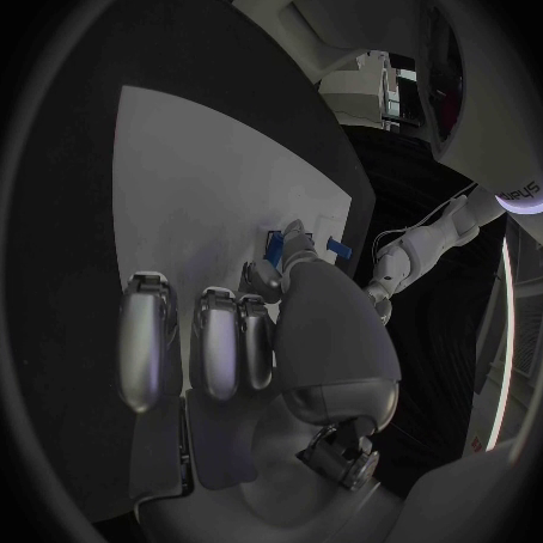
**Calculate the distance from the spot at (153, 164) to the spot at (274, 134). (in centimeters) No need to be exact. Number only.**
11

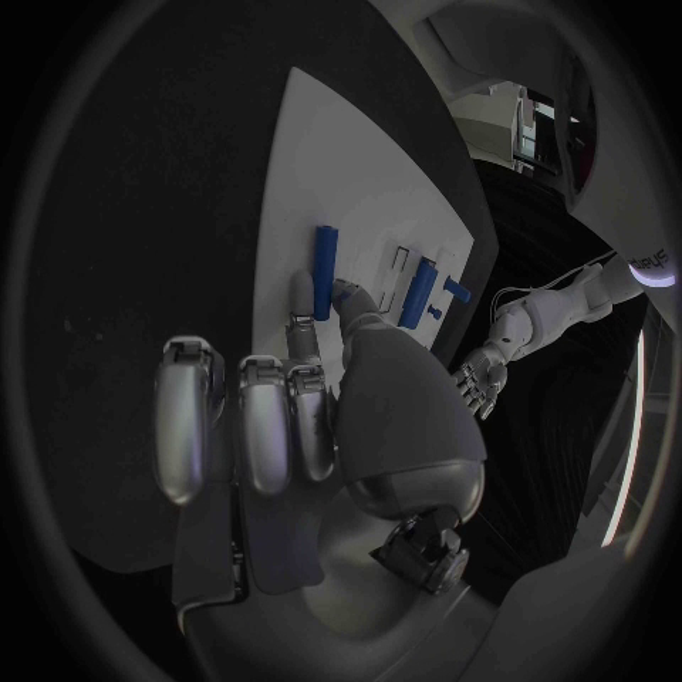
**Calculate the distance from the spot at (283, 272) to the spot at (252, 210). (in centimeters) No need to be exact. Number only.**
4

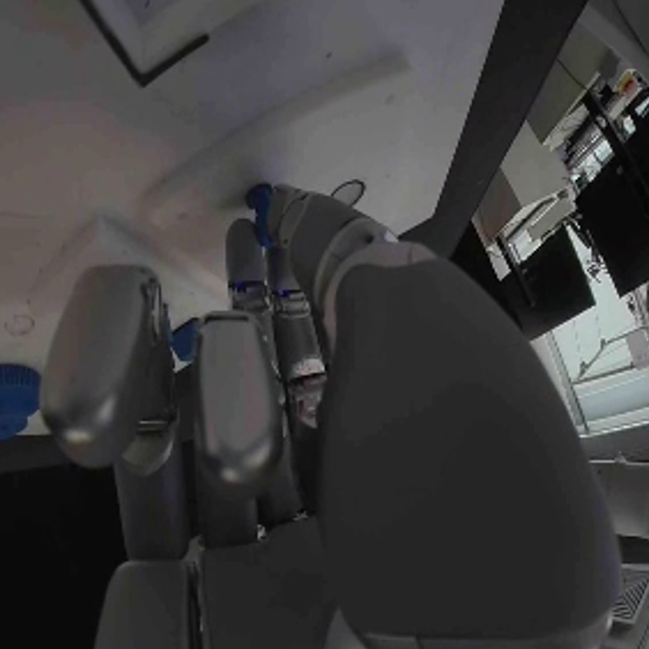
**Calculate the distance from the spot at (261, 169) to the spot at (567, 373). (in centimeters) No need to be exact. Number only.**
466

